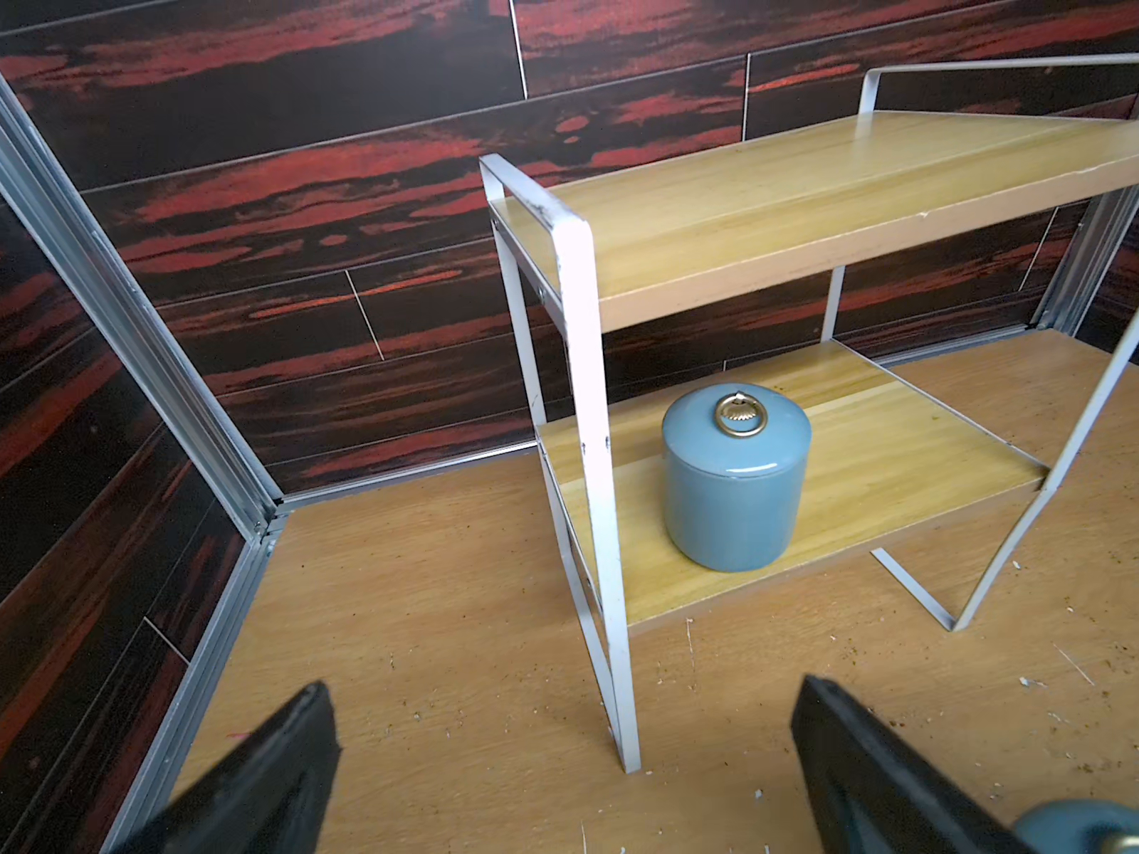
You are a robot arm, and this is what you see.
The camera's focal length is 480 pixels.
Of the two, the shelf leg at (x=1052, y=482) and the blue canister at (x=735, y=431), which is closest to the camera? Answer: the blue canister
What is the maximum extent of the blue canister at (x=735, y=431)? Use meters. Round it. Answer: approx. 0.10 meters
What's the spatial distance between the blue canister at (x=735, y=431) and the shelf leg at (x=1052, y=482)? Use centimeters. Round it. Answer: approx. 22 centimeters
